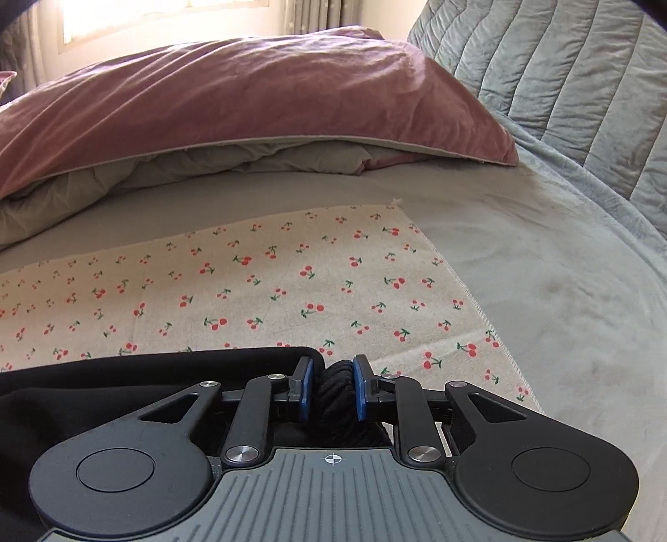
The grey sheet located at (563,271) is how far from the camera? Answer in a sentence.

The depth is 305 mm.

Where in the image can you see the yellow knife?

I don't see a yellow knife.

